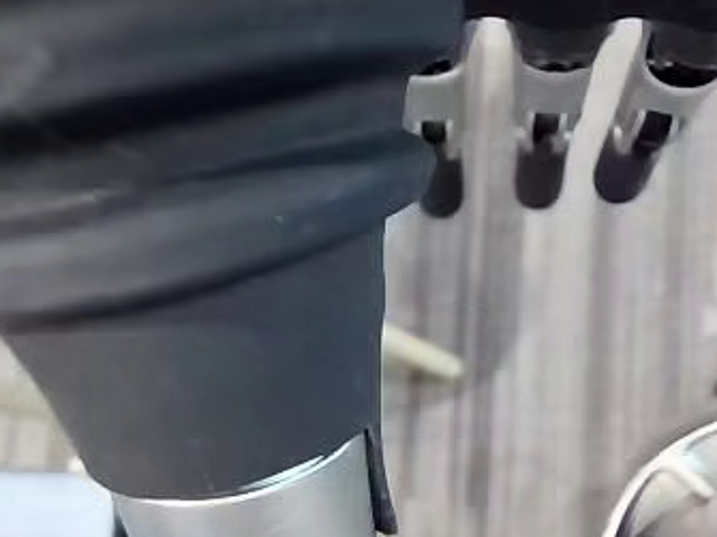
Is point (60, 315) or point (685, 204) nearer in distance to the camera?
point (60, 315)

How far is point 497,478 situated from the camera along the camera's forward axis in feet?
2.021

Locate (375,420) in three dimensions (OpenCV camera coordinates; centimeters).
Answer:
(0.2, 1.8, 7.8)

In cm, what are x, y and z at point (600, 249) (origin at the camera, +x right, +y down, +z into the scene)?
(23.9, -2.1, 62.7)

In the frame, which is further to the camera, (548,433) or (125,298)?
(548,433)

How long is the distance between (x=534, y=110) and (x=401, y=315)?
615 millimetres

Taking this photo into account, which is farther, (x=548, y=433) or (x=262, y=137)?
(x=548, y=433)

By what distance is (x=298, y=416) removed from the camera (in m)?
0.069

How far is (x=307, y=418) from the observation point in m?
0.070

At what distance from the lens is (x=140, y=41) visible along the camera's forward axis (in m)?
0.052

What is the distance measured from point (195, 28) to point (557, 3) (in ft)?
0.167

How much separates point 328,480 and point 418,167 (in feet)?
0.119

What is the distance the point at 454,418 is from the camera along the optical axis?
665 millimetres

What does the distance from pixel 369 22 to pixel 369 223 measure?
18mm

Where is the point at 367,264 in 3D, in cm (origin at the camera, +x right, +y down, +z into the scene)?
(0.1, 0.0, 7.0)

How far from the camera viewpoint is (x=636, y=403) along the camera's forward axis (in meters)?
0.556

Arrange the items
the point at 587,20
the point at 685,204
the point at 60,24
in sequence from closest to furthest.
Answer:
the point at 60,24, the point at 587,20, the point at 685,204

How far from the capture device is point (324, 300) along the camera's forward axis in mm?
66

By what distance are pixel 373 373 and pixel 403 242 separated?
2.291 ft

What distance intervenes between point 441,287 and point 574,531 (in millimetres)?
298

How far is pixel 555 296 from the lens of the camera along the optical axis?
64.0cm

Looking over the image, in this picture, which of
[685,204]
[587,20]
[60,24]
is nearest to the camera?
[60,24]

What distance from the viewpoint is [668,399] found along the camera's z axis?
1.773ft
